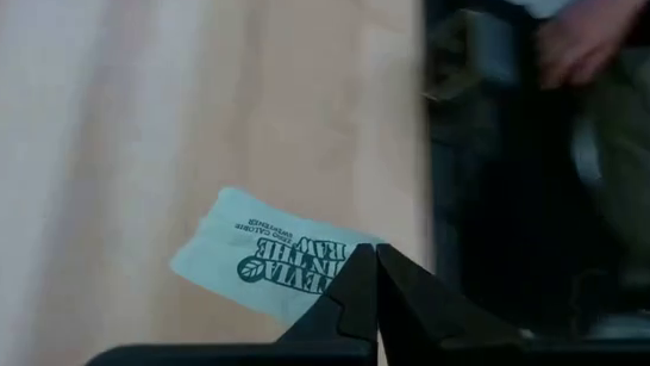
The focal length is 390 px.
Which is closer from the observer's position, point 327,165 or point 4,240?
point 4,240

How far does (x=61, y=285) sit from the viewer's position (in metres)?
0.154

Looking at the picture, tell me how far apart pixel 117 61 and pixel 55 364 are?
13.1 centimetres

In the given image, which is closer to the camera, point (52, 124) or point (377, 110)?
point (52, 124)

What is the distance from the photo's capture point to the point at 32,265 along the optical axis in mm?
152

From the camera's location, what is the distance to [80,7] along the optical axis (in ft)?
0.598

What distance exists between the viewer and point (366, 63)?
241 mm

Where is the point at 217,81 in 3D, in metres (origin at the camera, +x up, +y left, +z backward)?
(0.052, 0.055, -0.200)

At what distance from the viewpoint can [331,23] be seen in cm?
23.8

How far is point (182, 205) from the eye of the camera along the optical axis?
0.179 metres

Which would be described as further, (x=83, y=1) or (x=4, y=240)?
(x=83, y=1)

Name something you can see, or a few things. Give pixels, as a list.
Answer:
- near-edge packet (267, 256)

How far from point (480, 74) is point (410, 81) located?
5.3cm

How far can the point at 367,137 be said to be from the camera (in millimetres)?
228

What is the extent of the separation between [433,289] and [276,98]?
159 millimetres

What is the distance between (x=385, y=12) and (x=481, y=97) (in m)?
0.092

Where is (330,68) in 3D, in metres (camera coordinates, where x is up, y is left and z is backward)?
(0.068, -0.003, -0.230)

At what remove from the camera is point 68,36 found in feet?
0.580
